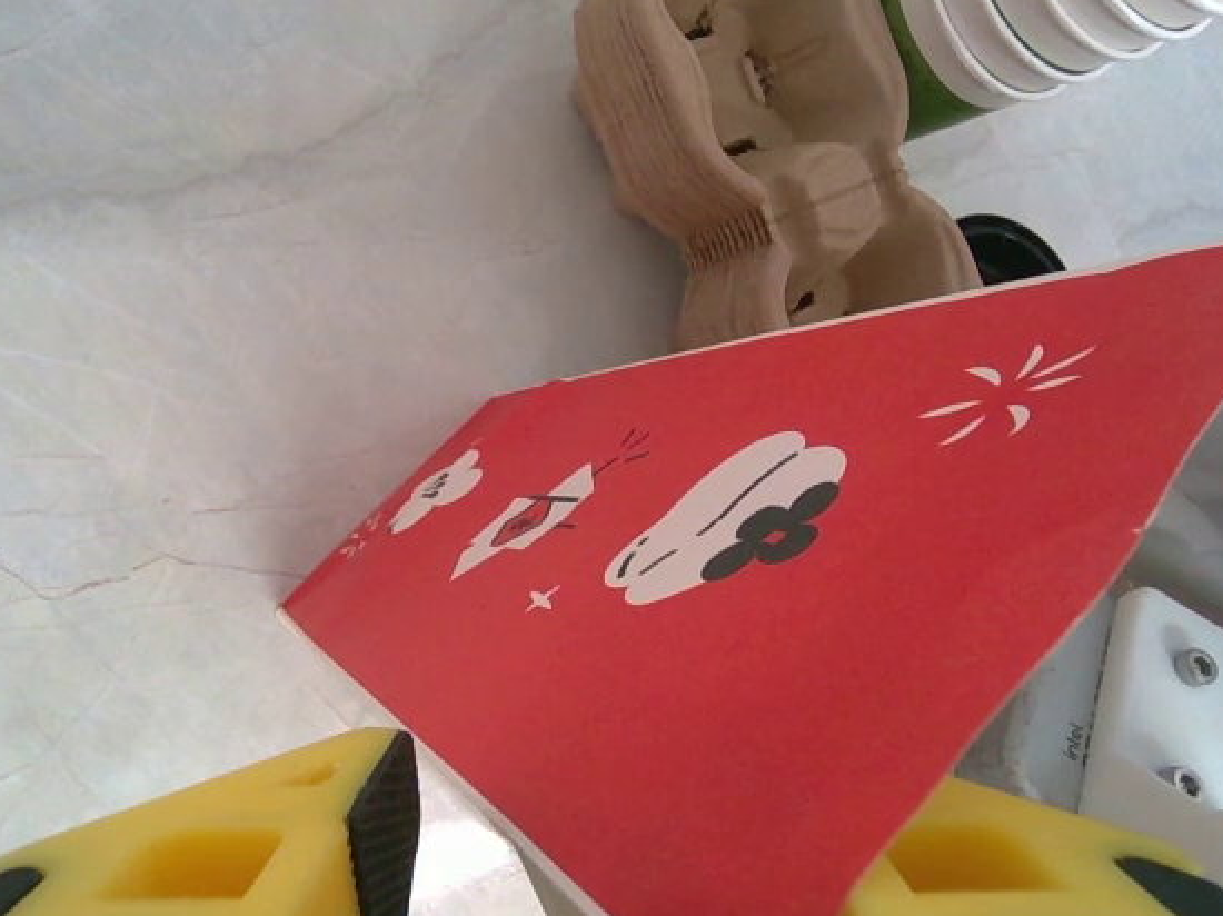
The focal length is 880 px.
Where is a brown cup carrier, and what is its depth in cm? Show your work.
Location: (739, 90)
Endpoints: (614, 173), (900, 70)
Apparent size = √((900 - 614)² + (173 - 70)²) = 304 px
Real size ≈ 11.1 cm
Distance = focal length · real size / apparent size = 880 · 11.1 / 304 = 32.1 cm
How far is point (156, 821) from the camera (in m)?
0.07
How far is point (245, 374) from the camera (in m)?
0.29
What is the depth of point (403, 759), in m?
0.09
